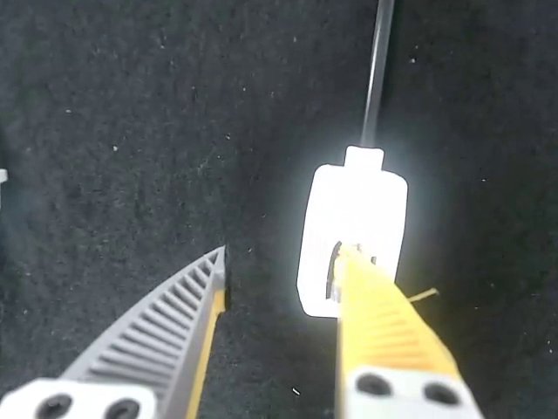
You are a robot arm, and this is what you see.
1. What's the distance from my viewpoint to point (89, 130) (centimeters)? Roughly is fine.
Around 13 cm
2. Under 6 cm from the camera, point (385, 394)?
No
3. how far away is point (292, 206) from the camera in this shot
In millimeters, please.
Around 142 mm
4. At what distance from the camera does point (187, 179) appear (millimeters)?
Around 138 mm
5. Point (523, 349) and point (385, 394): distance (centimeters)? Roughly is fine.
Around 12 cm
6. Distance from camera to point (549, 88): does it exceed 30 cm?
No
